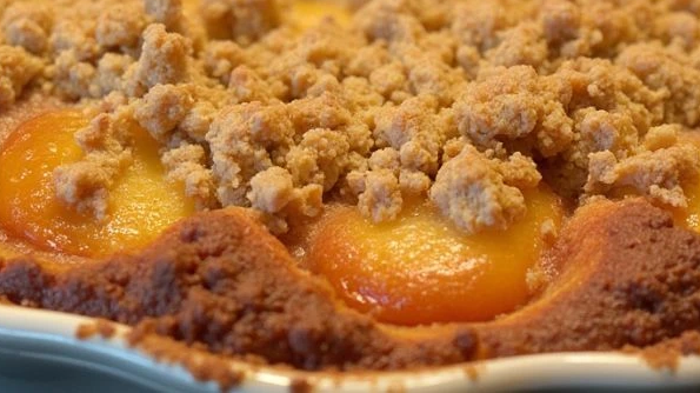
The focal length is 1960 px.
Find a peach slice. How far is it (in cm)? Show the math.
Location: (432, 261)
Opposite edges: (313, 265), (541, 257)
Apparent span = sqrt((541 - 313)^2 + (265 - 257)^2) = 228 px
Real span: about 3.9 cm
Distance = focal length * real span / apparent span = 1960 * 3.9 / 228 = 33.5 cm
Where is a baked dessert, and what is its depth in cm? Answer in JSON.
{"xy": [390, 33], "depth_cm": 38.3}
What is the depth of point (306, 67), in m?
0.365
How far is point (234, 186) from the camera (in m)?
0.343
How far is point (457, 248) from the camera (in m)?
0.335
